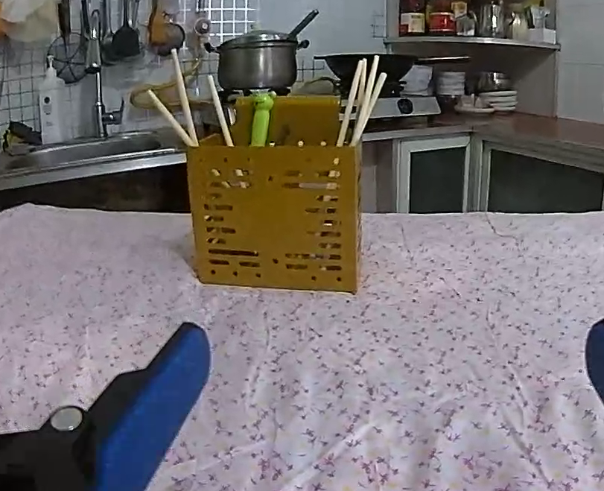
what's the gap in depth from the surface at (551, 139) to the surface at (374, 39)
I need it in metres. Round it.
0.7 metres
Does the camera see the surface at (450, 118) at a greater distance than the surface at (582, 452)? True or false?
True
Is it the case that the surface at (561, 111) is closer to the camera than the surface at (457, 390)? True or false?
False
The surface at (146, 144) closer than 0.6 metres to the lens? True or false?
False
